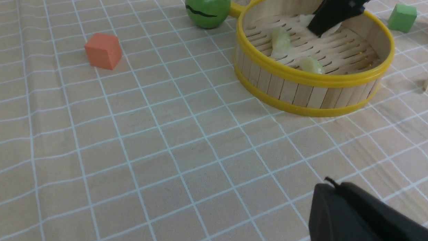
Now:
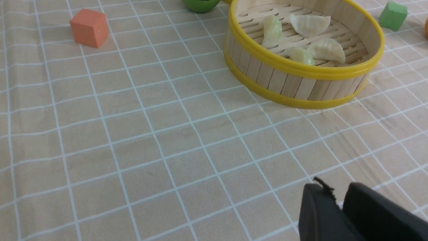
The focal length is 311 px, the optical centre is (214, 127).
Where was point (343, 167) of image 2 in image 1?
[361, 174]
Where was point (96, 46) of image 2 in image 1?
[110, 68]
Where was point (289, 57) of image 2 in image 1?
[299, 66]
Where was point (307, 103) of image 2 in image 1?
[320, 112]
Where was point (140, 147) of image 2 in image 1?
[157, 164]
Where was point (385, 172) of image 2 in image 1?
[404, 177]
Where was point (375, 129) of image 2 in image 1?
[391, 134]
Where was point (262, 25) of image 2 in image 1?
[270, 37]
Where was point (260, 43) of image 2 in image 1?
[269, 55]
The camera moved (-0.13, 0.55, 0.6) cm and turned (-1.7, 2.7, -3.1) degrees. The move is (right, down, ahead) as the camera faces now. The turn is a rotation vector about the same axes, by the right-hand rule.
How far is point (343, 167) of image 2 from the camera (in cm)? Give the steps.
In image 1: (361, 174)
Lens distortion: small
Corrected for the turn = (361, 174) rotated by (1.7, -2.7, 3.1) degrees = (340, 171)
Parallax in y = 171 - 167 = 4 px, too small to triangulate
Depth: about 36.4 cm
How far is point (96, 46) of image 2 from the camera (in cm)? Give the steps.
In image 1: (110, 68)
Lens distortion: small
Corrected for the turn = (110, 68) rotated by (1.7, -2.7, 3.1) degrees = (96, 51)
Parallax in y = 51 - 46 = 5 px, too small to triangulate
Depth: about 44.2 cm
